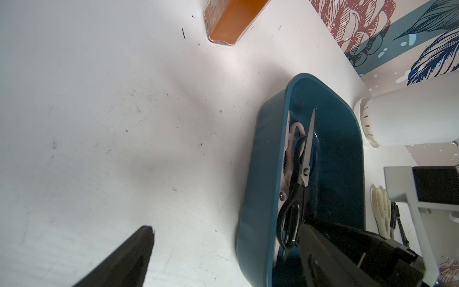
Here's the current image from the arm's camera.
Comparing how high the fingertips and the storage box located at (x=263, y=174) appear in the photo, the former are lower.
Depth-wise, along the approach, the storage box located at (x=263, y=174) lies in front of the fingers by 7.3 cm.
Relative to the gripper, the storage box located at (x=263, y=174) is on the right.
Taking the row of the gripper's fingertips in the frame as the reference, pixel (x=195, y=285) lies below it.
